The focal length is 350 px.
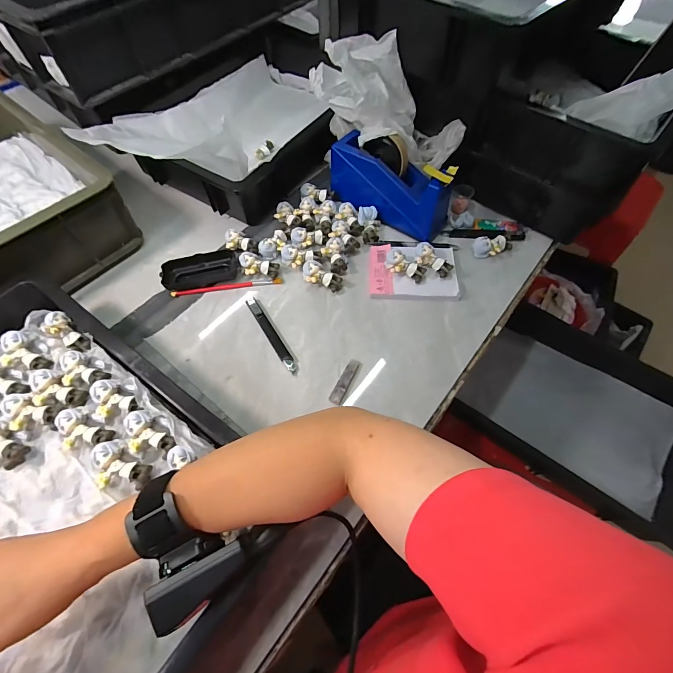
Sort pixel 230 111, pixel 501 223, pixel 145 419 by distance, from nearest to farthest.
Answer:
pixel 145 419, pixel 501 223, pixel 230 111

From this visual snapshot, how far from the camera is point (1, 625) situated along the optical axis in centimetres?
19.7

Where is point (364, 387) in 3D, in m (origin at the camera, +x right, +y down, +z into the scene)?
(0.034, 0.063, 0.429)

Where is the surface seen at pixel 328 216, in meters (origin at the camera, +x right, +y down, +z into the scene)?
(-0.013, -0.193, 0.554)

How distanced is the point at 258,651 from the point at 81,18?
0.751 m

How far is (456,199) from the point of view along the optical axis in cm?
56.6

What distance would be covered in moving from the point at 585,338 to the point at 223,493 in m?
0.676

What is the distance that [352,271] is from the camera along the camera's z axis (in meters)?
0.525

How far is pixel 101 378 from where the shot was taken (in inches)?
14.98

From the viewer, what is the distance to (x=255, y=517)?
0.247 meters

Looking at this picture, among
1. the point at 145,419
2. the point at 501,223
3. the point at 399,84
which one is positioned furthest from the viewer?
the point at 501,223

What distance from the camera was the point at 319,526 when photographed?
0.354 metres

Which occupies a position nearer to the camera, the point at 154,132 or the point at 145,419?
the point at 145,419

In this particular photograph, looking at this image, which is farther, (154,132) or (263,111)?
(263,111)

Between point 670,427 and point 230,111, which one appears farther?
point 230,111

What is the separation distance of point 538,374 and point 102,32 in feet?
2.860

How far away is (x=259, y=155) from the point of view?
0.624 m

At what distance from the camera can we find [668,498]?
1.576ft

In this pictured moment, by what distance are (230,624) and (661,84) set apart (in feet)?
2.217

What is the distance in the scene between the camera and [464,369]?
1.447 ft

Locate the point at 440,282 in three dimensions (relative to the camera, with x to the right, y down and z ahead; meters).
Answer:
(0.149, -0.077, 0.497)

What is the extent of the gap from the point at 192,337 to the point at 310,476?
28.8 centimetres

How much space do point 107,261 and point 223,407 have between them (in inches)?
11.69
